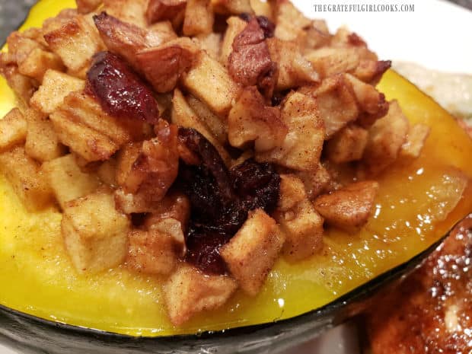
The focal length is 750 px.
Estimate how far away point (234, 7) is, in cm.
17.9
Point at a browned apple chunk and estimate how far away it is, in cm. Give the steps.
Pixel: (253, 251)
Endpoints: (242, 288), (265, 213)
Apparent span = √((265 - 242)² + (288 - 213)²) = 78 px
Physical span ≈ 1.6 cm
Depth = focal length · physical span / apparent span = 750 · 1.6 / 78 = 15.4 cm
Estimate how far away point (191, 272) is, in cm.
15.2
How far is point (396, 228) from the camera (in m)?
0.17
